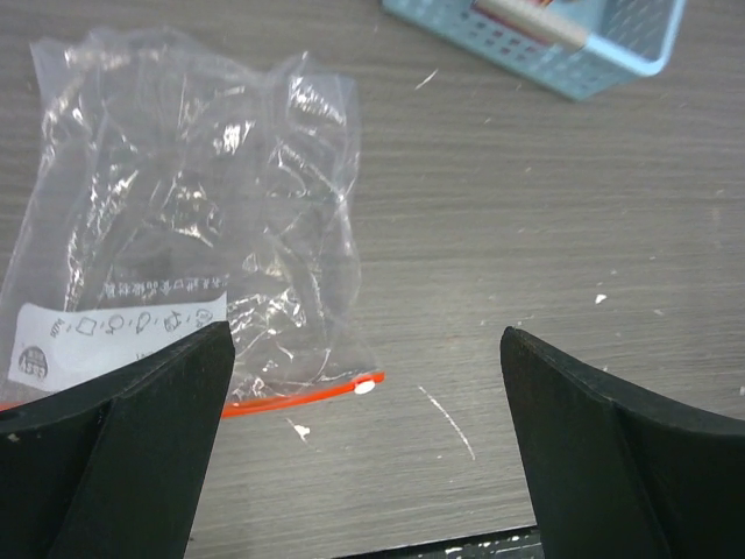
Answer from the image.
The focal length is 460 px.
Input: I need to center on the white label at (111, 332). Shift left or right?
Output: I'd say left.
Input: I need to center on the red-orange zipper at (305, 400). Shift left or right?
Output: I'd say left.
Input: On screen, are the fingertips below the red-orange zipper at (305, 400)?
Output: No.
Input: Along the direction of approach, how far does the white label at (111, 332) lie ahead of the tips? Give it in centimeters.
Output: 7.1 centimeters forward.
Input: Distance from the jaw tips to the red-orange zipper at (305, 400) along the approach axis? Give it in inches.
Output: Approximately 2.3 inches.
